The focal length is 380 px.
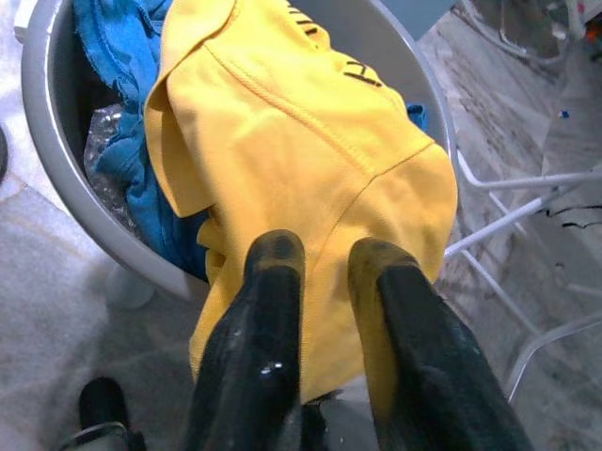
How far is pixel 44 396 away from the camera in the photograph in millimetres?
576

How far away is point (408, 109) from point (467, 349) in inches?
12.30

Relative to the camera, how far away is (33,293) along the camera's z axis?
600 mm

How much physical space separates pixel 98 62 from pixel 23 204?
555 mm

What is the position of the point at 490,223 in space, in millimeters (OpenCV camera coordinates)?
(521, -9, 1079)

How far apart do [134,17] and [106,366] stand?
0.569m

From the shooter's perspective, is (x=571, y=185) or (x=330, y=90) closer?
(x=330, y=90)

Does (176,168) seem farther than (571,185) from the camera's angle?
No

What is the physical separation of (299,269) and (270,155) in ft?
0.312

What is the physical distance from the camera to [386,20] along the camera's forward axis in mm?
337

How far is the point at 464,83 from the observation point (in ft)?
3.986

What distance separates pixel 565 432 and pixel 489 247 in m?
0.536

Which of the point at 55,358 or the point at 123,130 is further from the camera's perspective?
the point at 55,358

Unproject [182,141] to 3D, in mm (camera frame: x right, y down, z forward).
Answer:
(-62, -43, 194)

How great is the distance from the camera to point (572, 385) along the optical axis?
1085 millimetres

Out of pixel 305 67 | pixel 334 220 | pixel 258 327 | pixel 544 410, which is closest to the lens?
pixel 258 327

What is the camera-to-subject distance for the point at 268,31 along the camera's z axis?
0.765 ft

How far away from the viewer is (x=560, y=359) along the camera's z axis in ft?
3.565

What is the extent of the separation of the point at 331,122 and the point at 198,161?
0.206 ft

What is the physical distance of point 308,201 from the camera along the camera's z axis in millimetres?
161

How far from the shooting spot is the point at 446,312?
0.220 feet

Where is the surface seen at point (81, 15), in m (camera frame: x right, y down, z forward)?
(-0.123, -0.116, 0.208)

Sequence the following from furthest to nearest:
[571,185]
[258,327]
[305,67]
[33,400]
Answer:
[571,185] > [33,400] > [305,67] > [258,327]
